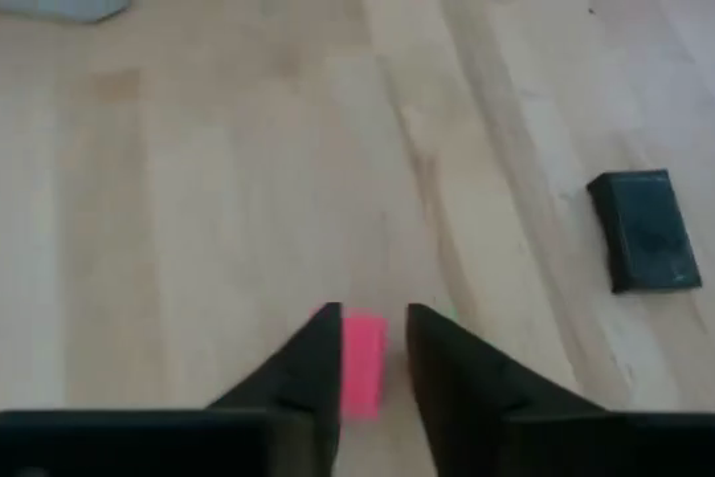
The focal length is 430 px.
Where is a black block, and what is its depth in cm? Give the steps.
Location: (652, 257)
Edges: (630, 172), (658, 290)
Size in the image = √((658 − 630)² + (290 − 172)²) = 121 px
Physical size ≈ 6.0 cm
Distance from the camera = focal length × physical size / size in the image = 430 × 6.0 / 121 = 21.3 cm
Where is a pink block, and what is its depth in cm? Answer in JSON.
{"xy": [363, 325], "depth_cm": 17.7}
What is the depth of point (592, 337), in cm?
20.9
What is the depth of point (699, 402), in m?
0.201
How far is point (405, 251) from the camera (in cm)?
22.1
